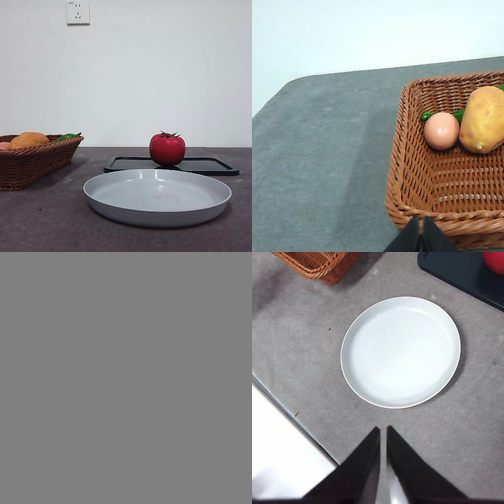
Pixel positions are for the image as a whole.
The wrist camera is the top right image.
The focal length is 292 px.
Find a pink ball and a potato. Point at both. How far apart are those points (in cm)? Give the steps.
Pink ball: pixel (441, 131), depth ≈ 33.7 cm
Potato: pixel (487, 119), depth ≈ 31.0 cm
Offset across the image ≈ 4.8 cm
Depth offset = 33.7 − 31.0 = 2.7 cm
Distance = √(offset across the image² + depth offset²) = √(4.8² + 2.7²) = 5.5 cm
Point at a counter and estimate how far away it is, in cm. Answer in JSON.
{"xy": [307, 194], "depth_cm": 33.3}
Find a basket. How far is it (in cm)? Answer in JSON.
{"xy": [494, 220], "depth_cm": 19.5}
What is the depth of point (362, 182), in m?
0.343
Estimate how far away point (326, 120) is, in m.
0.492
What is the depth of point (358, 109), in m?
0.523
